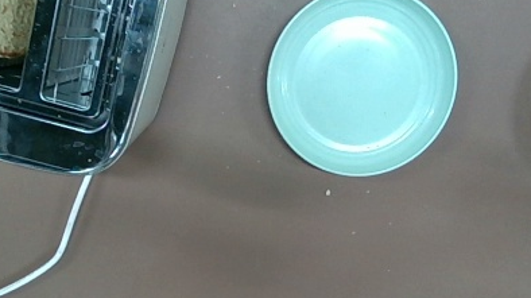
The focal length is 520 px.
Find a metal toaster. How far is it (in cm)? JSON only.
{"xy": [61, 108], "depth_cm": 38.5}
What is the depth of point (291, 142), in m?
0.563
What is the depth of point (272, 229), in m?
0.609
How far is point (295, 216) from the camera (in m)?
0.606
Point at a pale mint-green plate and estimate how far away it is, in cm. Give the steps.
Location: (364, 70)
Edge pixels: (267, 80), (456, 80)
Size in the image = 456 - 267 = 189 px
True size ≈ 19.9 cm
Depth = focal length × true size / size in the image = 520 × 19.9 / 189 = 54.8 cm
